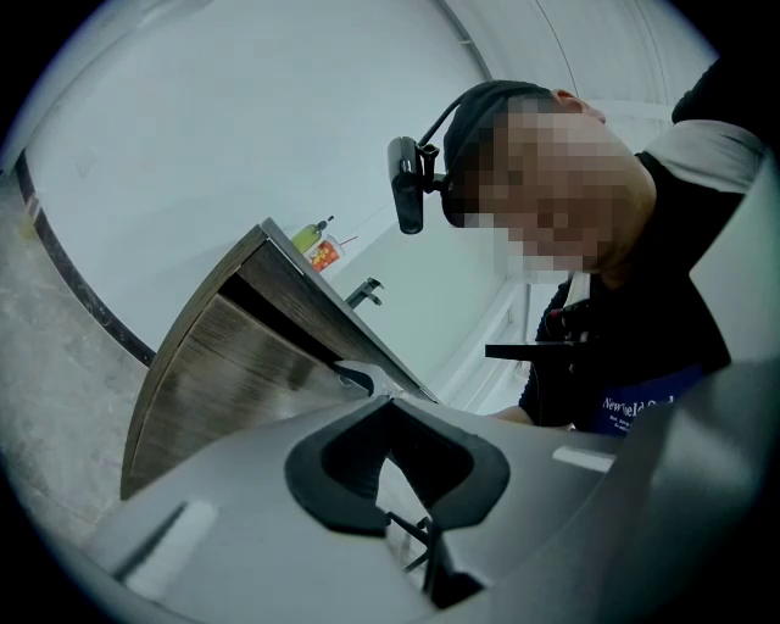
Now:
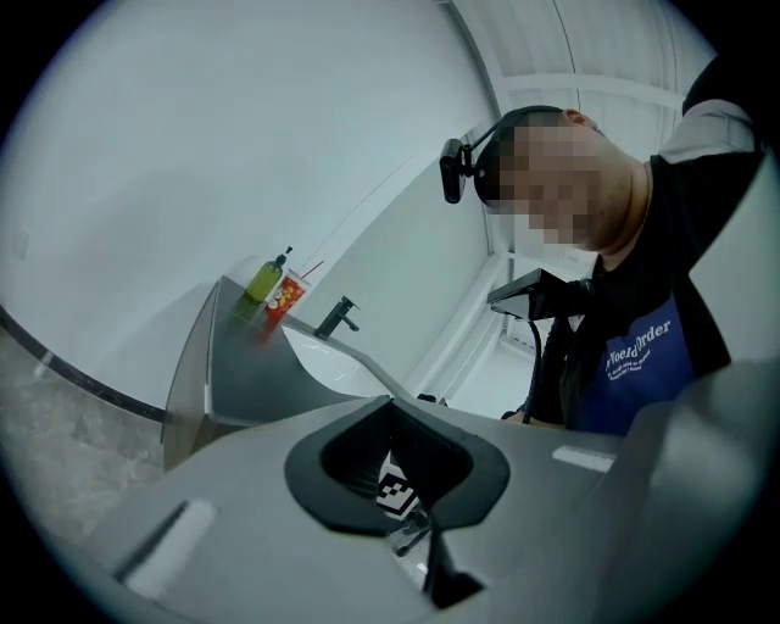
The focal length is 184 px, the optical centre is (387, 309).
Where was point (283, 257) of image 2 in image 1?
[324, 223]
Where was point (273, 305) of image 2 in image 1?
[309, 261]
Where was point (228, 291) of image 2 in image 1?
[273, 233]
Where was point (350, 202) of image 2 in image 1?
[386, 196]
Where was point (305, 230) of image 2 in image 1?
[345, 211]
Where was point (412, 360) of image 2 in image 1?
[426, 373]
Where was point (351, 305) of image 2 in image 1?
[377, 284]
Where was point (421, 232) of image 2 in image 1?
[444, 240]
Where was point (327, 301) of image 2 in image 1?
[352, 288]
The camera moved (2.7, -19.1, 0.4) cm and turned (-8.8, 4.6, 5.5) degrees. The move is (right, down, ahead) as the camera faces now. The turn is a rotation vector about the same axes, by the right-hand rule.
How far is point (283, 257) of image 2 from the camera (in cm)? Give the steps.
Match in image 1: (324, 223)
Lens distortion: too large to triangulate
Estimated depth ≈ 46.9 cm
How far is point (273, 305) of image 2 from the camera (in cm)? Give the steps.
Match in image 1: (309, 261)
Lens distortion: too large to triangulate
Estimated depth ≈ 48.3 cm
